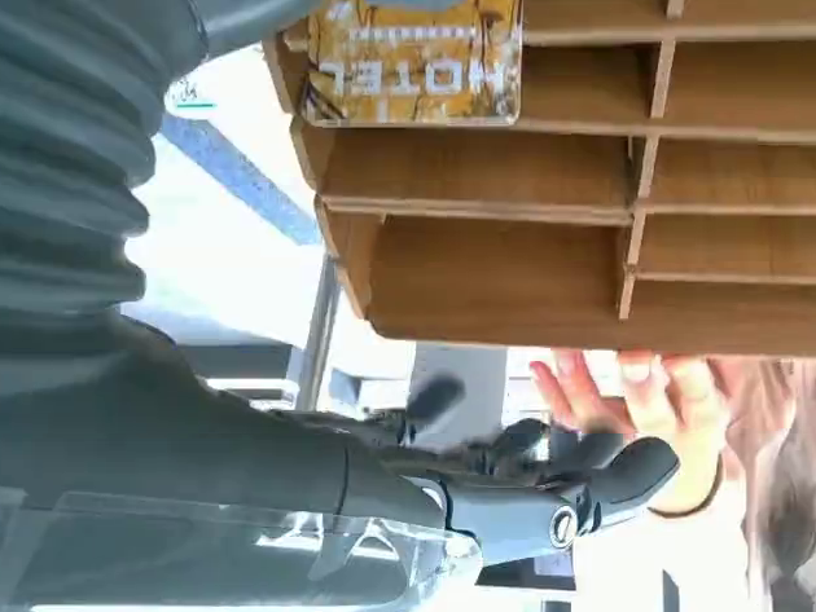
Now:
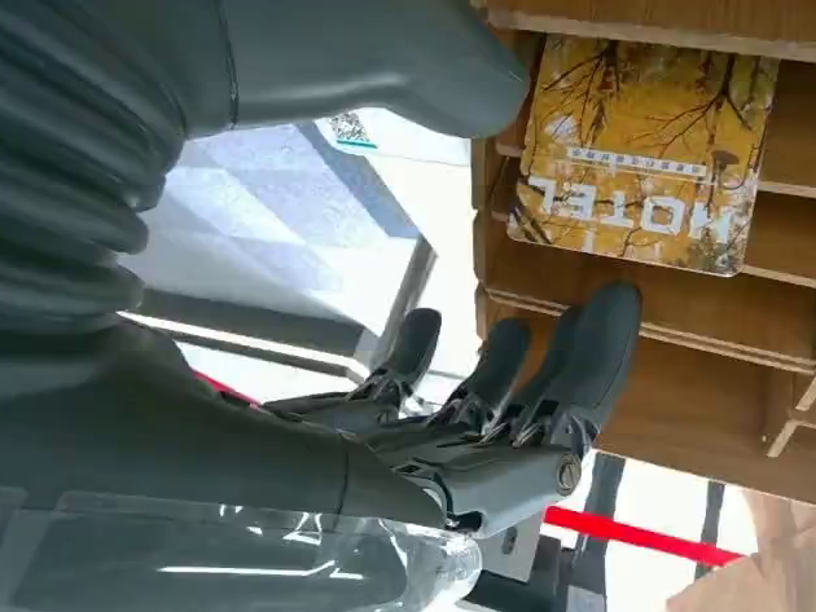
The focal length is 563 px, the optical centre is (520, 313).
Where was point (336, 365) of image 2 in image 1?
[266, 389]
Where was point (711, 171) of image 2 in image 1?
[480, 30]
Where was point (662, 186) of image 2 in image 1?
[440, 52]
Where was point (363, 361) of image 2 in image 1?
[294, 379]
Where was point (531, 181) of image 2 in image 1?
[321, 68]
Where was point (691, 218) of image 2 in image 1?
[469, 75]
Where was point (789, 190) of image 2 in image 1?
[551, 40]
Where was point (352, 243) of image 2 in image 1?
[258, 259]
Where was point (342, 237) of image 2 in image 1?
[245, 254]
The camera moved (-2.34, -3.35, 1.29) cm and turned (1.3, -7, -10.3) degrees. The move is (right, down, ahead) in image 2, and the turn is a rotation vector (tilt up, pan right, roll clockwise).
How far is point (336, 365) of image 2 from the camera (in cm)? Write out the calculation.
Match in image 1: (266, 389)
Lens distortion: small
Without the rotation = (266, 389) rotated by (-1.3, 7, 10.3) degrees = (334, 359)
Disparity in y = 359 - 365 = -6 px, too small to triangulate
Depth ≈ 338.1 cm
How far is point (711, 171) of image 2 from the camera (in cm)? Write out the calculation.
Match in image 1: (480, 30)
Lens distortion: small
Without the rotation = (480, 30) rotated by (-1.3, 7, 10.3) degrees = (598, 48)
Disparity in y = 48 - 171 = -123 px
Pixels from centre = 48 - 313 = -265 px
Depth = (focal length * move down - pixels from centre * move ahead) / disparity = (563 * (-3.35) - (-265) * 1.29) / (-123) = (-1886.05 - (-341.85)) / (-123) = -1544.2 / (-123) = 12.6 cm
